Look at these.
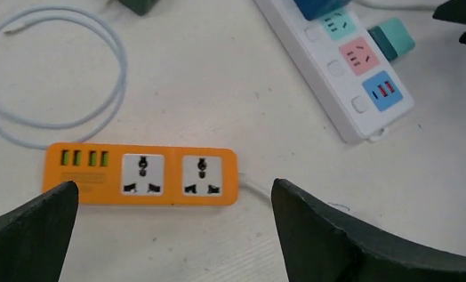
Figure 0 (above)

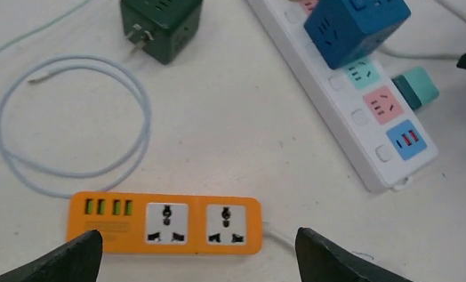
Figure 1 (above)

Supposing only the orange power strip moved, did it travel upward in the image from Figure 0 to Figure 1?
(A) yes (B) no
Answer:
B
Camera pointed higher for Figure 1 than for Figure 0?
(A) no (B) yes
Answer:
B
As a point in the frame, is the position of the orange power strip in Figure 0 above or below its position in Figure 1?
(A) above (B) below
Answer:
A
